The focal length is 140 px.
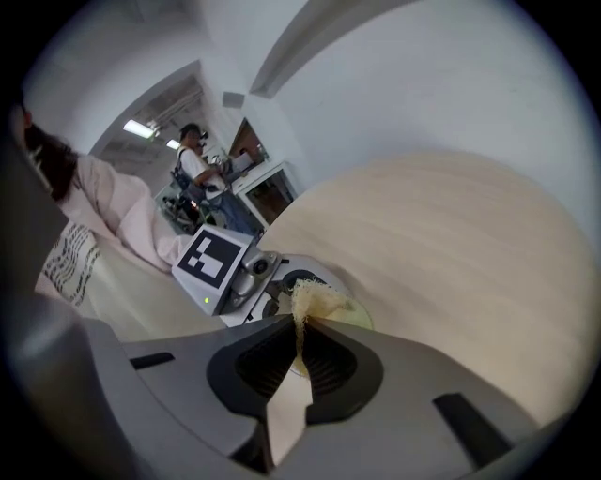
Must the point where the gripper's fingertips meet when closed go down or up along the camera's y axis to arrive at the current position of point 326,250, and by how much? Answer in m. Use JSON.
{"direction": "up", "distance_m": 0.033}

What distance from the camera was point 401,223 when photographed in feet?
0.861

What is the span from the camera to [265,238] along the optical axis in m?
0.429

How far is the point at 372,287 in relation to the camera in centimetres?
21.4

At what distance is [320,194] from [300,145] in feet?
2.841

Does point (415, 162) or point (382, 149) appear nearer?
point (415, 162)

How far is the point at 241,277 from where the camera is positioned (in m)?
0.137

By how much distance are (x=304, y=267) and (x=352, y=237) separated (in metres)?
0.168

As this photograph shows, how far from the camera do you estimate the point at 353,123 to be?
2.008ft

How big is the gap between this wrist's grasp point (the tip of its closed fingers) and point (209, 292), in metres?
0.076

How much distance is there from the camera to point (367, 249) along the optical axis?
26.2 cm

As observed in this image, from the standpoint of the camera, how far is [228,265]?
0.128 meters

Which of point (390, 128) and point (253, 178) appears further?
point (253, 178)

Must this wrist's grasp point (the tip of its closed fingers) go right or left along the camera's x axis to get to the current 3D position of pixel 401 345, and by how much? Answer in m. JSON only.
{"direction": "right", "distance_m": 0.057}

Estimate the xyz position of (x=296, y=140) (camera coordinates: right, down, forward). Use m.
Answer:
(-0.043, -0.851, 1.046)

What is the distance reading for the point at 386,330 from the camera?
16.4cm

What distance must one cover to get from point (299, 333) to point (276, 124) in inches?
59.13

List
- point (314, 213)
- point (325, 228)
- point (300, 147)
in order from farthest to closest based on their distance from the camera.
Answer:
point (300, 147) > point (314, 213) > point (325, 228)

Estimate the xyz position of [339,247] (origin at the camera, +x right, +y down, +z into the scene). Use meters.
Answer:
(0.080, 0.014, 0.294)

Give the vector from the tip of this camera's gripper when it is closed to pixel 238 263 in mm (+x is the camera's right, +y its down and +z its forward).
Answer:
(-55, -31, 25)

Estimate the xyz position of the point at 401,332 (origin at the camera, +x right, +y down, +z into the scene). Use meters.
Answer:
(0.138, 0.126, 0.153)

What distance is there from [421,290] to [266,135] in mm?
1579

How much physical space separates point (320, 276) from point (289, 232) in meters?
0.247

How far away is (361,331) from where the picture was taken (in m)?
0.075

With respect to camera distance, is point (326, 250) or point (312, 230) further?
point (312, 230)

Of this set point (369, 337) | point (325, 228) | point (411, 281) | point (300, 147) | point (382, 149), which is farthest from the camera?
point (300, 147)

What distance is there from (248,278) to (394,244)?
0.839ft
